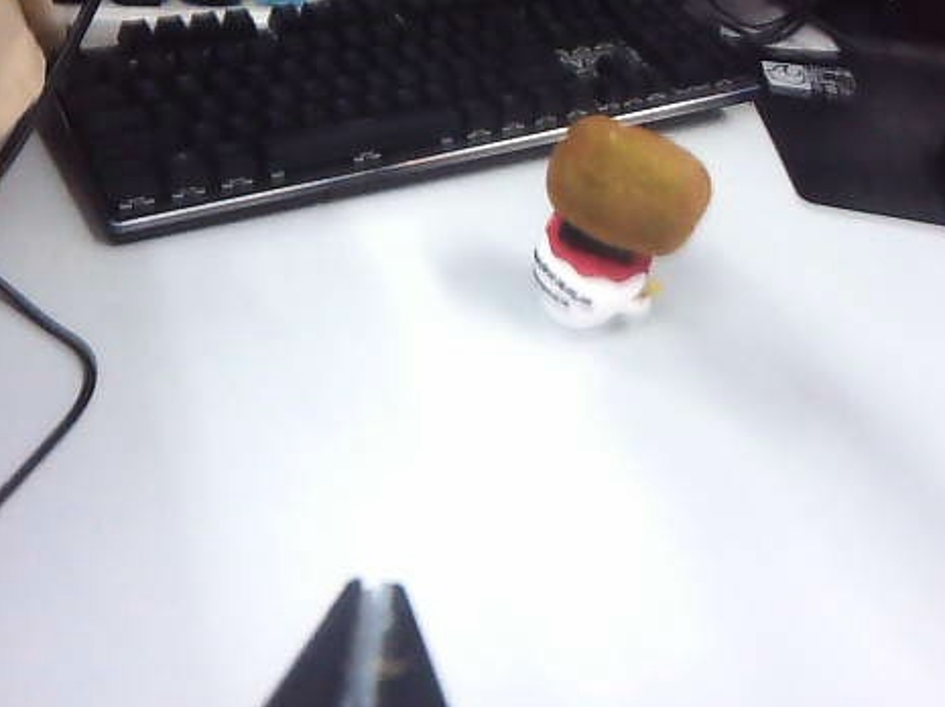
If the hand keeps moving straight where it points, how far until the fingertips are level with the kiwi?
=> 283 millimetres.
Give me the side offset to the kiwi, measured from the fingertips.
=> Right: 76 millimetres.
